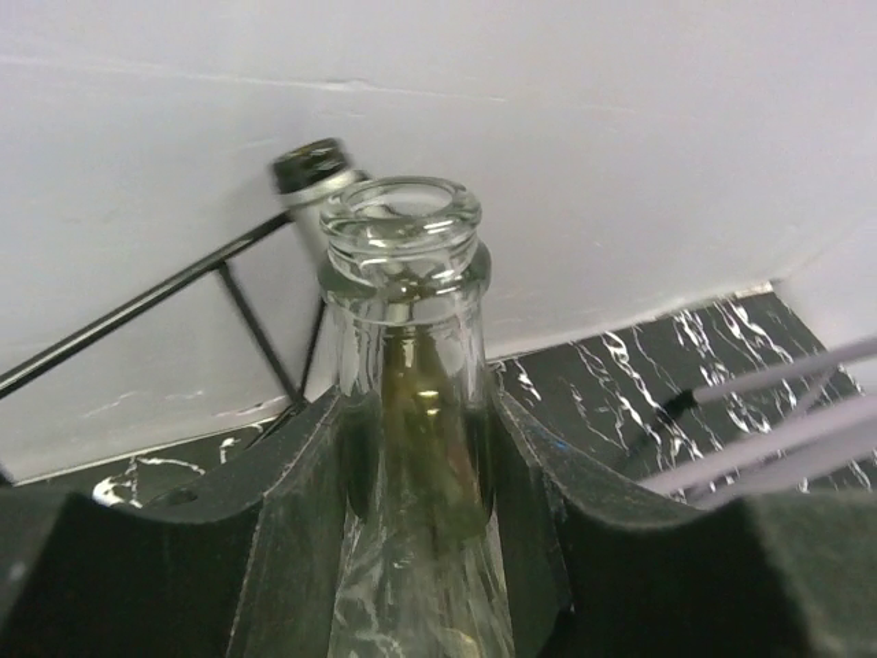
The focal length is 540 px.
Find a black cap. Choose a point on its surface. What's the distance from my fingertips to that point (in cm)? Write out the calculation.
Where the fingertips would meet: pixel (421, 399), depth: about 14.9 cm
Black cap: pixel (318, 161), depth: about 18.0 cm
Ahead = object depth - fingertip depth = 18.0 - 14.9 = 3.1 cm
Right of the fingertips: about -3.5 cm
Down from the fingertips: about -7.6 cm
Distance = sqrt(ahead^2 + right^2 + down^2) = sqrt(3.1^2 + (-3.5)^2 + (-7.6)^2) = 8.9 cm
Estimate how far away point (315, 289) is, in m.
0.292
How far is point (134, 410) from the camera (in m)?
0.301
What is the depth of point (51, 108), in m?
0.158
